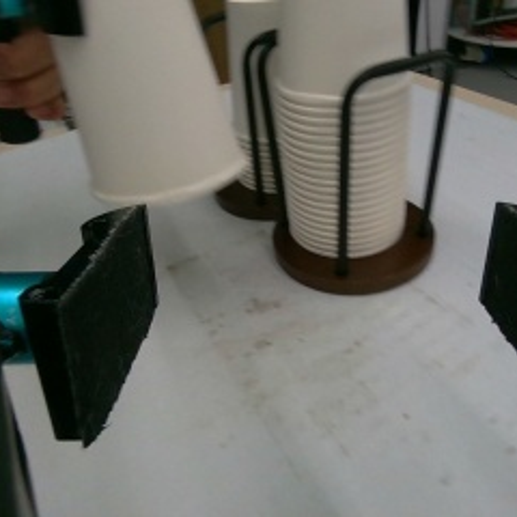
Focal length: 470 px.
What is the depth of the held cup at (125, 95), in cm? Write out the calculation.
Actual size ≈ 6.2 cm
Opposite edges: (72, 111), (214, 69)
Apparent size = √((214 - 72)² + (111 - 69)²) = 148 px
Depth = focal length · actual size / apparent size = 470 · 6.2 / 148 = 19.7 cm
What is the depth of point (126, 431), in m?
0.220
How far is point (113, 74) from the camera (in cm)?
17.8
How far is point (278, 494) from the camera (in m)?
0.191
